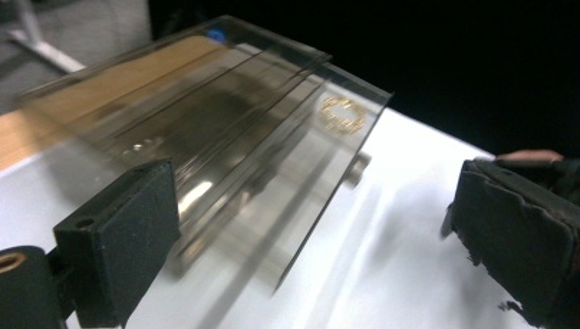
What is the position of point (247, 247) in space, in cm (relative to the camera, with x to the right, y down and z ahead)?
(-3.7, 7.3, 27.2)

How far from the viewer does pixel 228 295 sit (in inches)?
9.49

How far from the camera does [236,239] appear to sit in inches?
10.83

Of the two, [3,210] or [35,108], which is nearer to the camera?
[35,108]

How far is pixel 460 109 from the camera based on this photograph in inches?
42.45

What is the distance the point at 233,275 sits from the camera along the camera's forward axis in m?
0.252

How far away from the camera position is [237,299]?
0.788 ft

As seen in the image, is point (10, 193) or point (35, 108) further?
point (10, 193)

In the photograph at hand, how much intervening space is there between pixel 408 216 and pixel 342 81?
0.161 metres

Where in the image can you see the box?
(218, 134)

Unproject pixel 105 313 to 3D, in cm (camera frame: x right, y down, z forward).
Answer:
(-3.9, 3.2, 6.5)

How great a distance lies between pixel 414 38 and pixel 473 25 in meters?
0.174

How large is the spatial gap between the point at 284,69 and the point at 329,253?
0.654 feet

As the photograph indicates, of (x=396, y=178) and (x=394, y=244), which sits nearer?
(x=394, y=244)

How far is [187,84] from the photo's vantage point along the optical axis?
322 mm

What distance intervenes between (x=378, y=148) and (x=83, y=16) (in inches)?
82.04

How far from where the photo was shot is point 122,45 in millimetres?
1662

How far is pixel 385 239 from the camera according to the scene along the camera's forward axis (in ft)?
1.016
